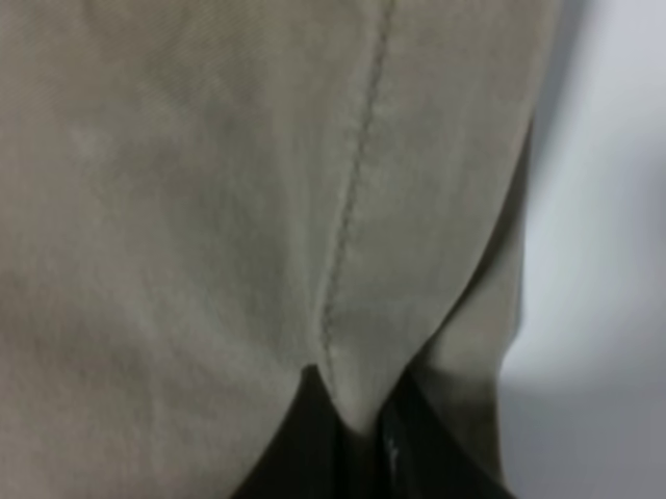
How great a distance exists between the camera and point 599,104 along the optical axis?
101 mm

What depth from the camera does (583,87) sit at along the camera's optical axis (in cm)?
10.0

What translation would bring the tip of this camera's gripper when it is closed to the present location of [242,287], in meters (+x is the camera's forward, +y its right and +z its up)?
(0.001, -0.022, 0.024)

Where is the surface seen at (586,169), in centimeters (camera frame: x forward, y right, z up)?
(10.4, 4.2, 1.4)

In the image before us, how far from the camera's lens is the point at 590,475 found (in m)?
0.114

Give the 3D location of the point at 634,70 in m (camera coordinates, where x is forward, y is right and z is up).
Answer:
(0.098, 0.047, 0.028)

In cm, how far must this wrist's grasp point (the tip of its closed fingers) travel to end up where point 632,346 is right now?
5.1

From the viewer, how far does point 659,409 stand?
99 millimetres

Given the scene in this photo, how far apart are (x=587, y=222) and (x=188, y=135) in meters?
0.071

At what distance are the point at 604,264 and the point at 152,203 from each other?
0.080m

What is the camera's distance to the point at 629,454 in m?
0.104

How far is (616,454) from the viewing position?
0.350 feet

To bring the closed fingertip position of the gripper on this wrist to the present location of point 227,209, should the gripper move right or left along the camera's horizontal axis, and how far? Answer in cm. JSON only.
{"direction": "left", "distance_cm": 2.4}

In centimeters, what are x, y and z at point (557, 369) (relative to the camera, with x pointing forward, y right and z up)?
(11.5, 4.1, -2.1)

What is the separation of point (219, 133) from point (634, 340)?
0.269 feet

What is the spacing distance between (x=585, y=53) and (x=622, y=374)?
0.055 m

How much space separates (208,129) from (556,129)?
0.059m

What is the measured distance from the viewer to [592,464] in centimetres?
11.4

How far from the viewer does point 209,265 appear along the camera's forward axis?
0.119 m

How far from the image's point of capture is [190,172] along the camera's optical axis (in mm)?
114
